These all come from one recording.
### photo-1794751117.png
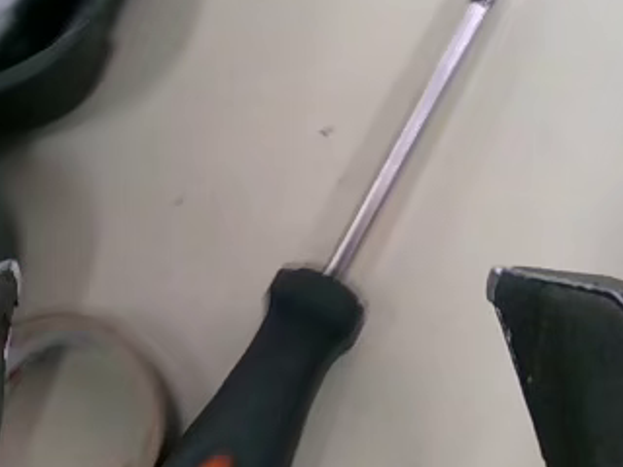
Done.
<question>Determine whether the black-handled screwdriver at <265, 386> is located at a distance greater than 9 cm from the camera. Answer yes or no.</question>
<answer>yes</answer>
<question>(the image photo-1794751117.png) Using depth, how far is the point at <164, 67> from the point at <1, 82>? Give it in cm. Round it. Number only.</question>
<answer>5</answer>
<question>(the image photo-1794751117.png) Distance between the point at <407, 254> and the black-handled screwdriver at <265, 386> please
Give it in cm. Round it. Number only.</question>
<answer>5</answer>
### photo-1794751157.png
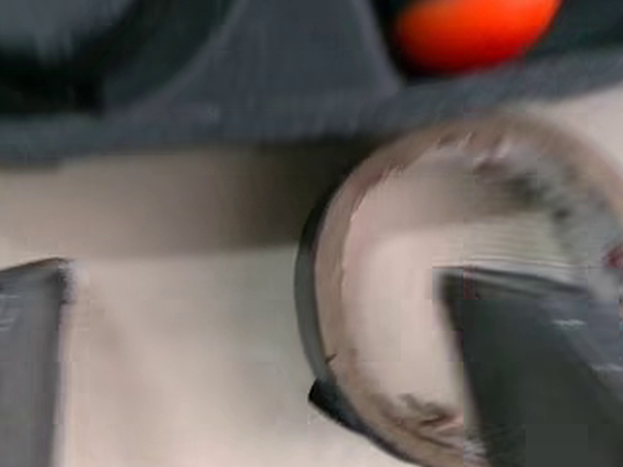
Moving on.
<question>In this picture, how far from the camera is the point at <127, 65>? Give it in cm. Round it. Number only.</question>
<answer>10</answer>
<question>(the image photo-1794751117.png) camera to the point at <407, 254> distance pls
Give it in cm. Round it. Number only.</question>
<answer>18</answer>
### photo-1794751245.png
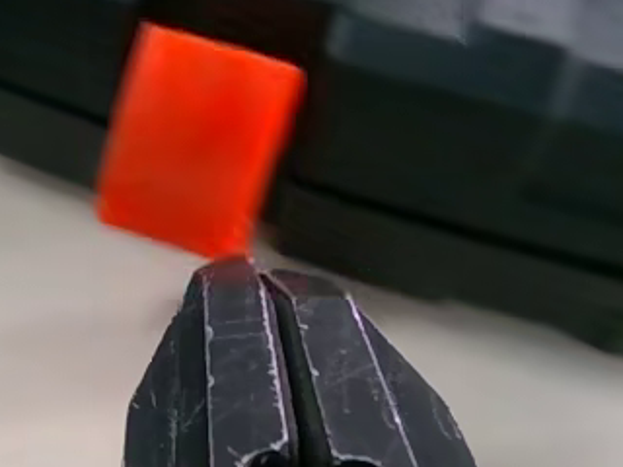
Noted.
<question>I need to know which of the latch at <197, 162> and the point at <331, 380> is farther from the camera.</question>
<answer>latch at <197, 162></answer>
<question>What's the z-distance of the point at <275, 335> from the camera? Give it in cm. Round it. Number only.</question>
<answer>8</answer>
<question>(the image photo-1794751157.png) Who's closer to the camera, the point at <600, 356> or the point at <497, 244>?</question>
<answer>point at <600, 356></answer>
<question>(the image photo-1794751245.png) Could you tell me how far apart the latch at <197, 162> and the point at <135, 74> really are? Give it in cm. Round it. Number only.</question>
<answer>2</answer>
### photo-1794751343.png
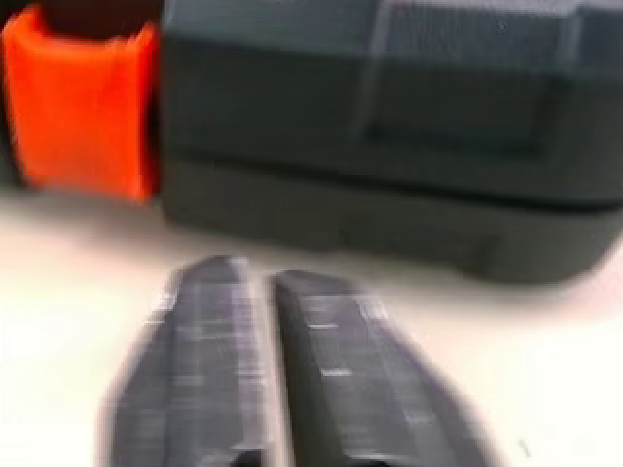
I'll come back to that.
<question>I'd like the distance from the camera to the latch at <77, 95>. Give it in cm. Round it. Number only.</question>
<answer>14</answer>
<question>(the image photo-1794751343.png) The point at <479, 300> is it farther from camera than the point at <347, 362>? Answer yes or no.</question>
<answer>yes</answer>
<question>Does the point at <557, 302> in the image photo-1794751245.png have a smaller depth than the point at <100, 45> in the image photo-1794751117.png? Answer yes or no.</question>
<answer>yes</answer>
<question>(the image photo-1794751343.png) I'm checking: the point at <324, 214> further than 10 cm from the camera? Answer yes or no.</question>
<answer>yes</answer>
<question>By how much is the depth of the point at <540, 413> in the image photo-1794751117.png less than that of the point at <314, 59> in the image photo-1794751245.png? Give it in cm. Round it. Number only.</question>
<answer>4</answer>
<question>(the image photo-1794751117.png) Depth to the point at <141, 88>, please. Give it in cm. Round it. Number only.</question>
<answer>21</answer>
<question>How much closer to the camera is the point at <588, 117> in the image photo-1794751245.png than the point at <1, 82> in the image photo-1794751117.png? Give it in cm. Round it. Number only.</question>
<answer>5</answer>
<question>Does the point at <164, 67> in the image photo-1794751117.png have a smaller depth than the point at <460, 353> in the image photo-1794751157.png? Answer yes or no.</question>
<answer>no</answer>
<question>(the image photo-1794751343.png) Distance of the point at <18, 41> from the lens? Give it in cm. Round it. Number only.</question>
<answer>14</answer>
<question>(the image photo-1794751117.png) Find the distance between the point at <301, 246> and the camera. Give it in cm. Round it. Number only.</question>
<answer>19</answer>
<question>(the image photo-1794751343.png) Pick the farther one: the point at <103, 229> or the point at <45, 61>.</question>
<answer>point at <103, 229></answer>
